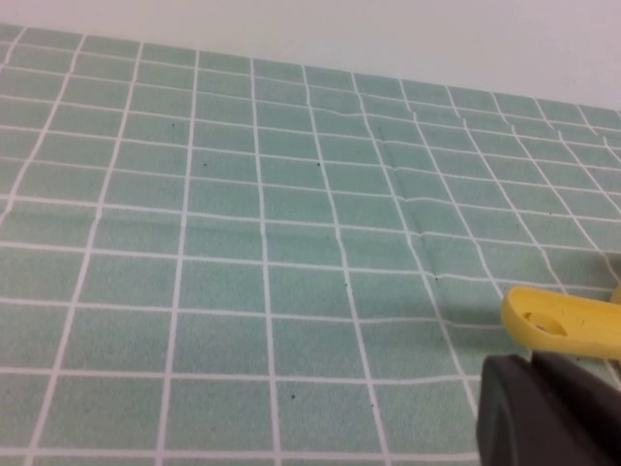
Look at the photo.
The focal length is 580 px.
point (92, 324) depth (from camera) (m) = 0.30
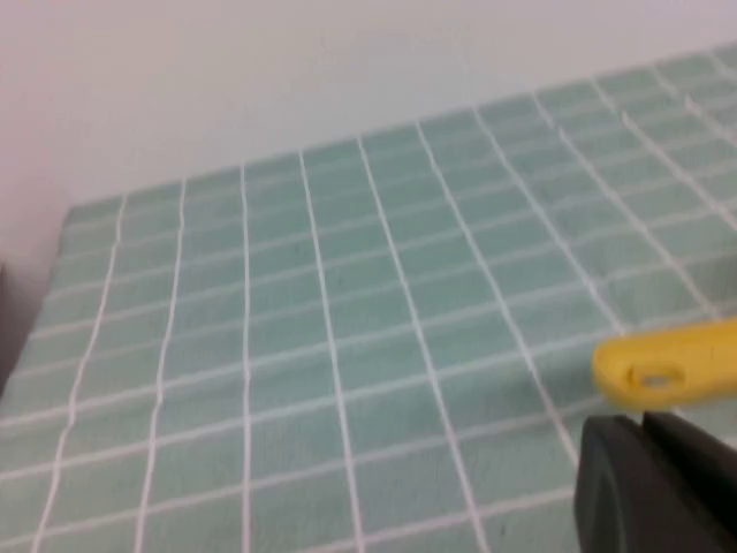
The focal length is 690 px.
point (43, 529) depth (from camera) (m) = 0.34
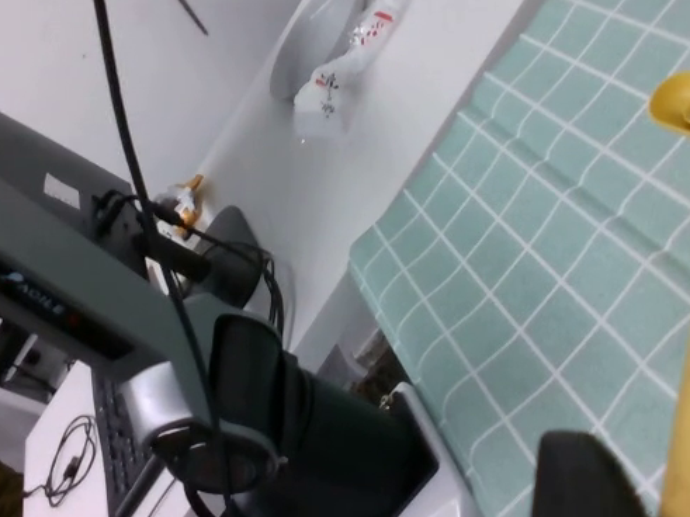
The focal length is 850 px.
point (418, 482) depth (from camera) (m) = 0.52
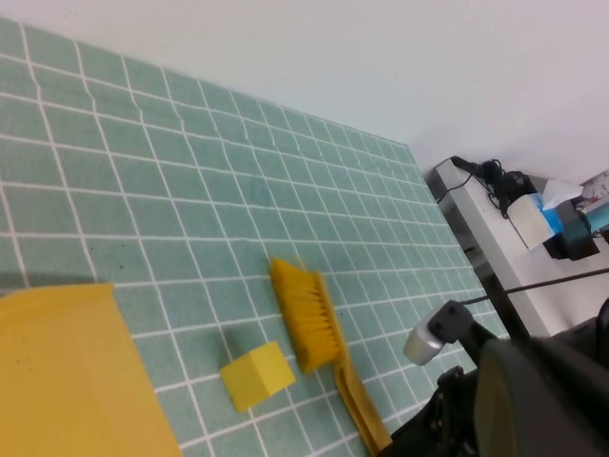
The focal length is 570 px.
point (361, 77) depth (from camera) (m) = 0.78
